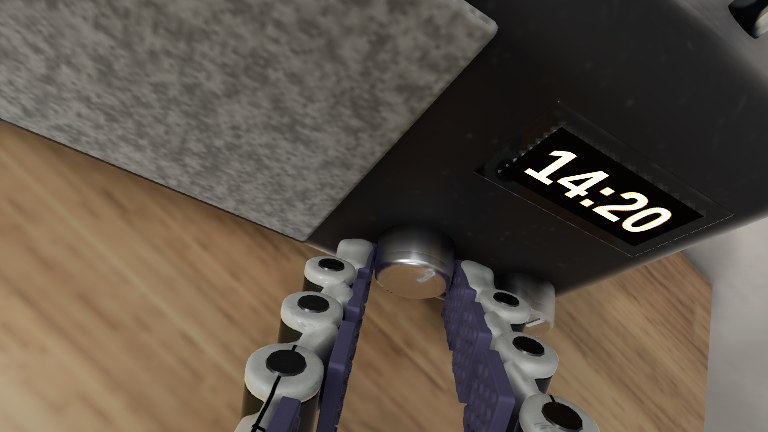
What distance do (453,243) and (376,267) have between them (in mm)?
28

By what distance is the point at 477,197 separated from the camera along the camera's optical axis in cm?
14.0

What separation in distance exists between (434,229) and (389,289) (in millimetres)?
28

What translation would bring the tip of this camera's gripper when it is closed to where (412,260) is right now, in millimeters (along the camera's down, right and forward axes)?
(-14, 1, 0)

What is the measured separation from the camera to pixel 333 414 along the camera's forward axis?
97mm

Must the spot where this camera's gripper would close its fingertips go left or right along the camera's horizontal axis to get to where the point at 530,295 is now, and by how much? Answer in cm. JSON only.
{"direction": "right", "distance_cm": 4.4}

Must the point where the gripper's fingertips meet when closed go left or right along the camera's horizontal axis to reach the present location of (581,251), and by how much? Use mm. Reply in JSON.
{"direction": "right", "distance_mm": 58}

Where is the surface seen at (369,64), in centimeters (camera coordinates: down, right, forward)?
(-3.4, -0.3, 10.4)

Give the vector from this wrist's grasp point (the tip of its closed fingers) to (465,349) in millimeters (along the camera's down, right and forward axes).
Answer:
(8, 14, -22)

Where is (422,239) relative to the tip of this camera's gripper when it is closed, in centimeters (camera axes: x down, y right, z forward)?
(-2.1, 0.4, 0.4)

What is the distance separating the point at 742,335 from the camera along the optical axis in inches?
15.54

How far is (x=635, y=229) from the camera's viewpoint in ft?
0.46

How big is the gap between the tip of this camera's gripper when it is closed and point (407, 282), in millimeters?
12

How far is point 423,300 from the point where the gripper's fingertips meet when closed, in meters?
0.08

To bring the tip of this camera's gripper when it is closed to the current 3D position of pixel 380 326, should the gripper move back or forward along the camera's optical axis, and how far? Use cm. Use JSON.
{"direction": "forward", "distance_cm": 6.2}

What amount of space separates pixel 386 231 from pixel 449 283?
2.7 centimetres

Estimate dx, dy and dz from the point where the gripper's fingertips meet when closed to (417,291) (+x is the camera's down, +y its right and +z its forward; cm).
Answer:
(-0.2, 0.3, 1.5)

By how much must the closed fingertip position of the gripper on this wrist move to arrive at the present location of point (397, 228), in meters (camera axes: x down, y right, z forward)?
(-0.024, -0.004, 0.009)

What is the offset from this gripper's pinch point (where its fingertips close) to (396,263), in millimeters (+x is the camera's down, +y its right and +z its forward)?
(-13, -4, 2)

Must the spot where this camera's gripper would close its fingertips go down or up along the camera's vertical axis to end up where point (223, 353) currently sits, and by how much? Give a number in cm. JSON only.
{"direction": "down", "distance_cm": 2.2}
